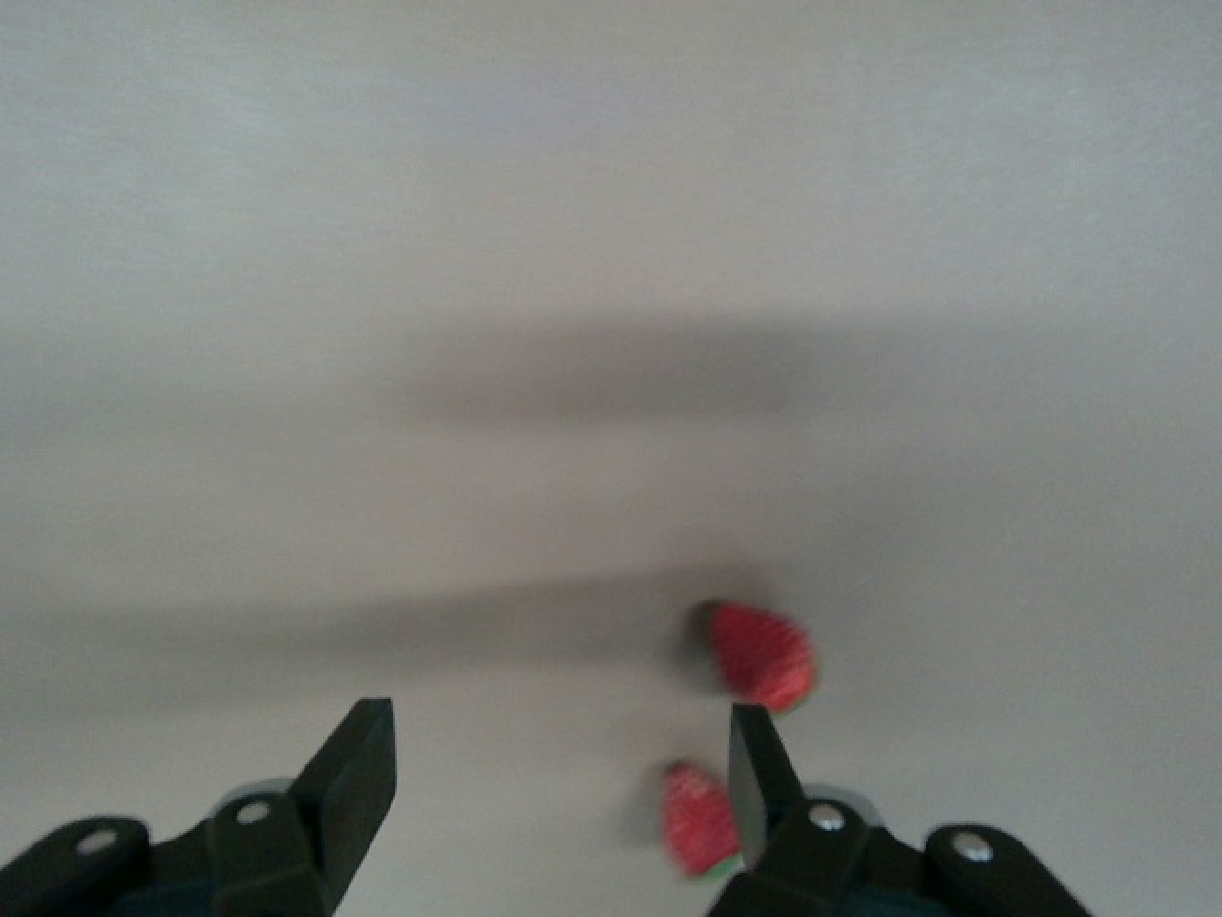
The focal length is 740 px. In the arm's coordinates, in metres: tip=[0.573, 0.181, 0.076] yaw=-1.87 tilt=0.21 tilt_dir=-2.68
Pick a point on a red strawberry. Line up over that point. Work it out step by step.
Red strawberry: pixel (697, 820)
Where the gripper would land: (544, 582)
Offset right in the picture ≈ 0.049 m
Offset up in the picture ≈ -0.087 m
Picture right, in the arm's axes = (cos(yaw), sin(yaw)) = (cos(-1.87), sin(-1.87)) = (-0.295, -0.956)
Picture up, in the arm's axes = (-sin(yaw), cos(yaw)) = (0.956, -0.295)
Move = offset right × picture right + offset up × picture up = 0.049 × (-0.295, -0.956) + (-0.087) × (0.956, -0.295) = (-0.098, -0.021) m
Target = tip + move = (0.573, 0.181) + (-0.098, -0.021) = (0.475, 0.160) m
Distance to move = √((-0.098)² + (-0.021)²) = 0.100 m
Already lined up (within 0.02 m)? 0.100 ≥ 0.02, so no
